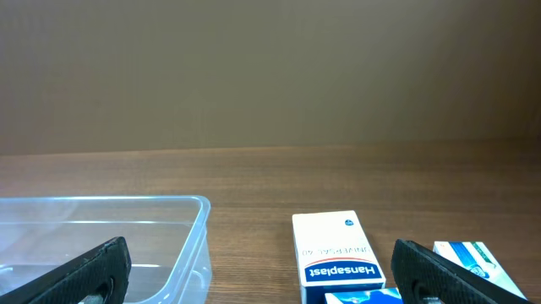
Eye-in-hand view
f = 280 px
Prompt: What is the lateral distance, with direction, from the gripper tips to the container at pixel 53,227 (centimetres)?
Response: Roughly 25.3 cm left.

Prompt: Euclidean distance, fingertips → the box at pixel 336,263 (centimetres)?
Response: The fingertips are 21.2 cm from the box at pixel 336,263.

